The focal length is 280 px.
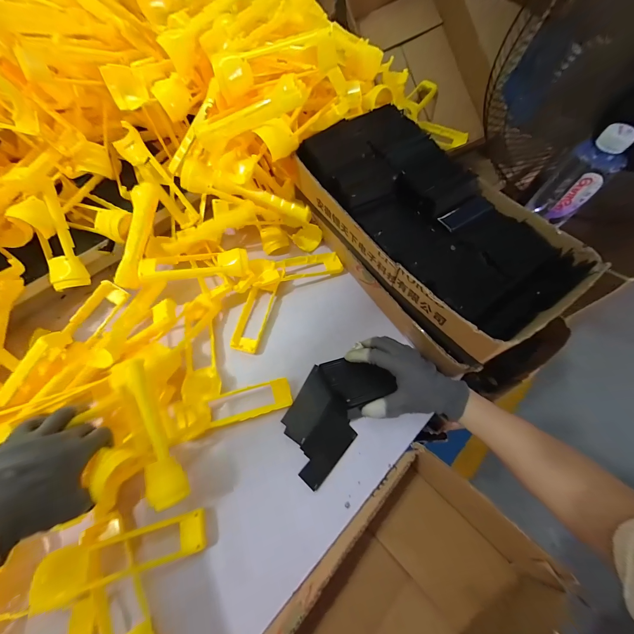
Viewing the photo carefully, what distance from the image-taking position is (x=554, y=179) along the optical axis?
396mm

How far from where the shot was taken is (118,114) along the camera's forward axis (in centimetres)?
46.2

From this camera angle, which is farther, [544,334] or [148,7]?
[544,334]

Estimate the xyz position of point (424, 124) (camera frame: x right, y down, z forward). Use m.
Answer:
(0.248, -0.445, 0.639)

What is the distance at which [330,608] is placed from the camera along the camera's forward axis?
0.321 metres

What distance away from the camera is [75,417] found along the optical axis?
320 mm

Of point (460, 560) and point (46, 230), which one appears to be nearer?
point (460, 560)

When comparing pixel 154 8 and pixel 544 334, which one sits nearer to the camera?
pixel 154 8

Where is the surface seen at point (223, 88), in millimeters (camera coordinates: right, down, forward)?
(-130, -316, 382)

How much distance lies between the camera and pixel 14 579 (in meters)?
0.315

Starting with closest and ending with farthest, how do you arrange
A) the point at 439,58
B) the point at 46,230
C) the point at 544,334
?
1. the point at 46,230
2. the point at 544,334
3. the point at 439,58

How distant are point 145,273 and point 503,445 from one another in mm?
541

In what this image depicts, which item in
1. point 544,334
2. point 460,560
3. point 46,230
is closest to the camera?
point 460,560

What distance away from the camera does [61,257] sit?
413mm

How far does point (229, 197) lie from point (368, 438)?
1.443 feet

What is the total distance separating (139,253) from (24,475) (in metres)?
0.313

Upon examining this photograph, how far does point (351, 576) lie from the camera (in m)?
0.335

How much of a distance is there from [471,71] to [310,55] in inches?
18.53

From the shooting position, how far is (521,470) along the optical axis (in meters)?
0.325

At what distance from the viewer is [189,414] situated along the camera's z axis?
405mm

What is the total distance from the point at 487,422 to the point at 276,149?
1.539 feet

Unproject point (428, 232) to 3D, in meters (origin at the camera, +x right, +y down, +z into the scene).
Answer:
(0.162, -0.124, 0.402)

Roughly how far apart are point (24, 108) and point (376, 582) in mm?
751
